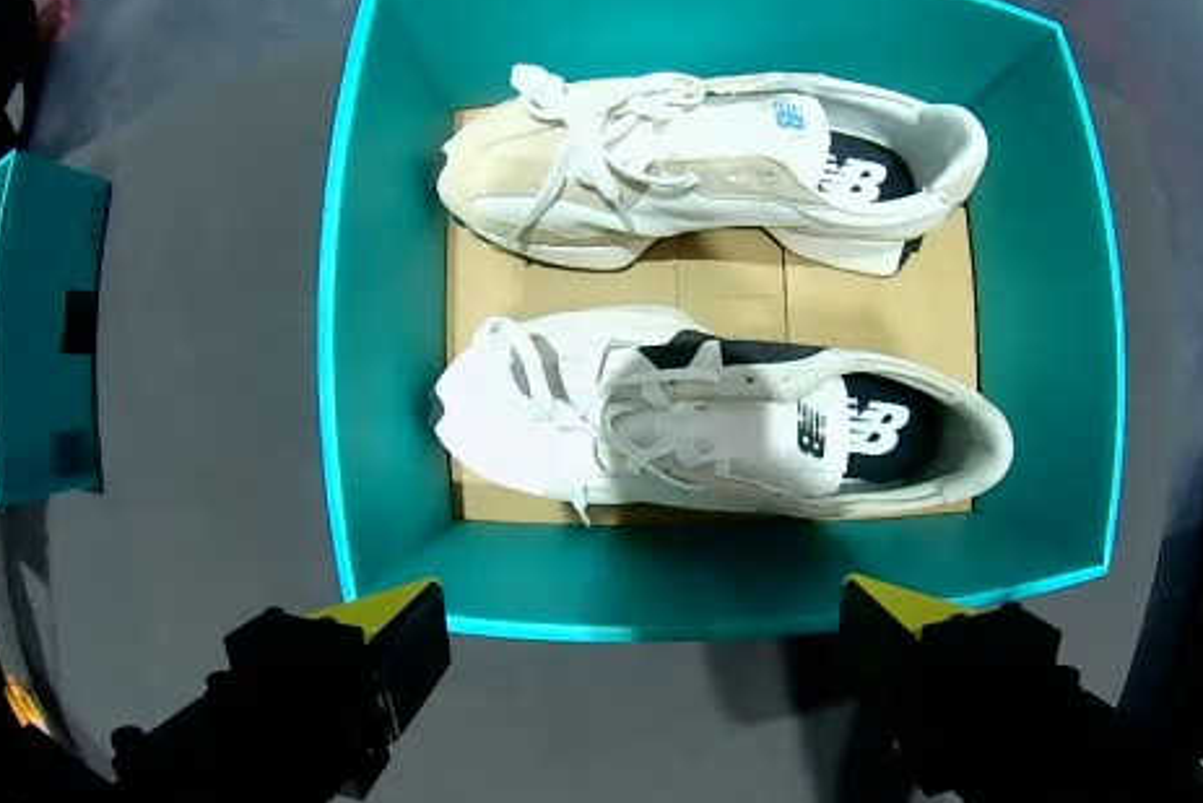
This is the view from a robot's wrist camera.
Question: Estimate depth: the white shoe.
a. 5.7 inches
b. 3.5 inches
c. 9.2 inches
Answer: c. 9.2 inches

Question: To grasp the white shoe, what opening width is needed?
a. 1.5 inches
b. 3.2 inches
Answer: b. 3.2 inches

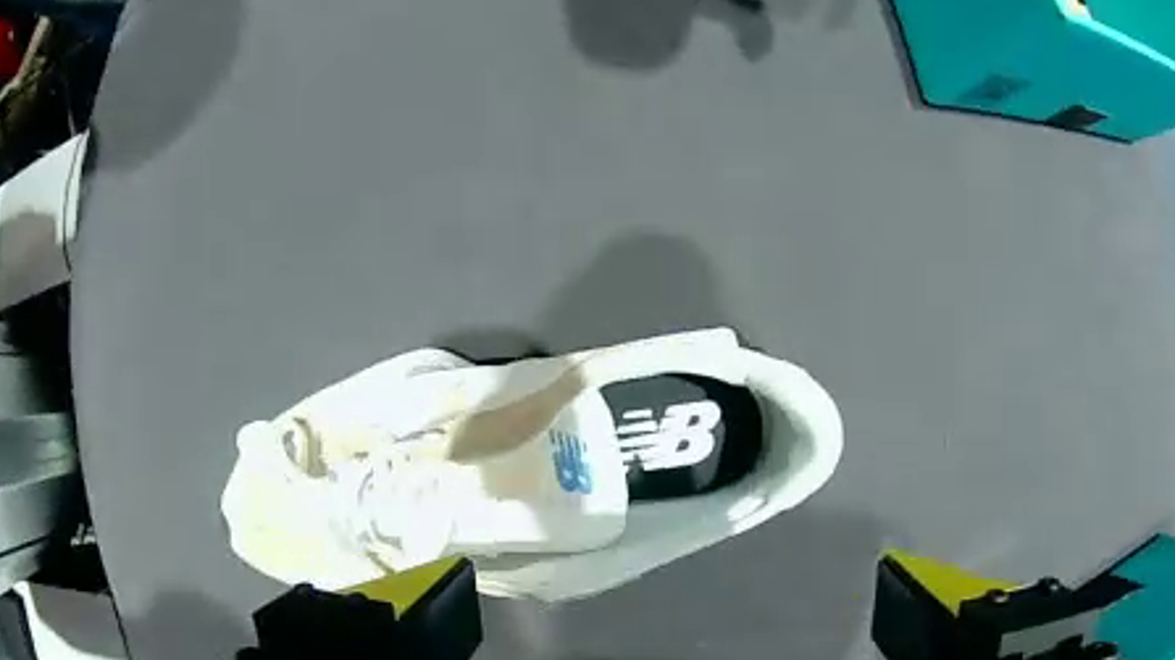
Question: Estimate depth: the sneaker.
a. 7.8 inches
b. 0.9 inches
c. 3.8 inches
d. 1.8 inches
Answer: a. 7.8 inches

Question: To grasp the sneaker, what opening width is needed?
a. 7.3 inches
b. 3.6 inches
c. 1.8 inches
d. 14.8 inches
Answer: b. 3.6 inches

